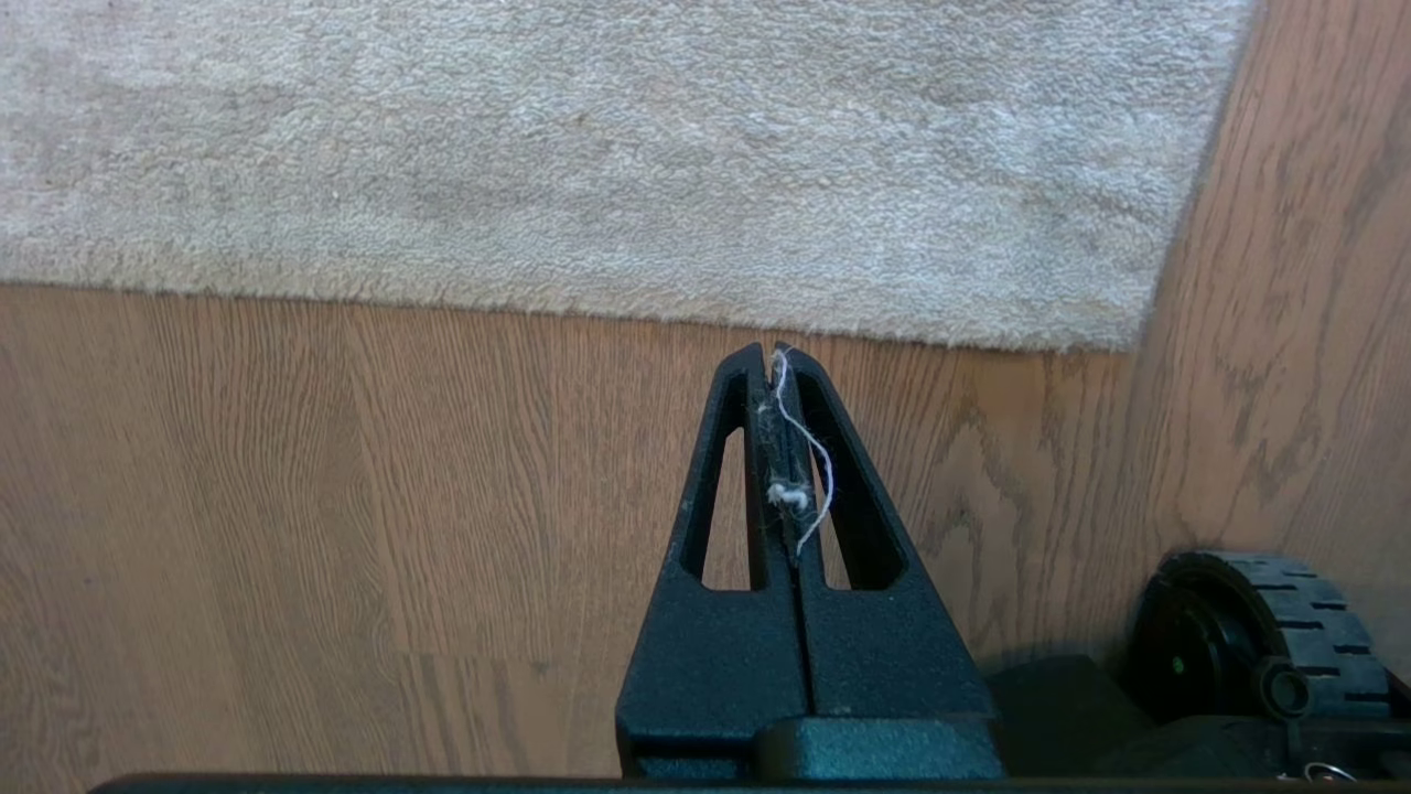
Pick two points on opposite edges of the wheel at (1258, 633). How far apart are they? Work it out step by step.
Real size ≈ 13.8 cm
Edges: (1132, 637), (1365, 631)
Size in pixels = sqrt((1365 - 1132)^2 + (637 - 631)^2) = 233 px
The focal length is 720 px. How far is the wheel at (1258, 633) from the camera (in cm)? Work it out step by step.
Distance from the camera = focal length * real size / size in pixels = 720 * 13.8 / 233 = 42.6 cm
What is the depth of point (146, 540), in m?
0.534
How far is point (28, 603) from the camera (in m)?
0.570
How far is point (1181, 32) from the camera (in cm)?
36.0
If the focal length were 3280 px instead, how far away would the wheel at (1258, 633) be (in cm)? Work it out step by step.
Distance from the camera = focal length * real size / size in pixels = 3280 * 13.8 / 233 = 194.3 cm
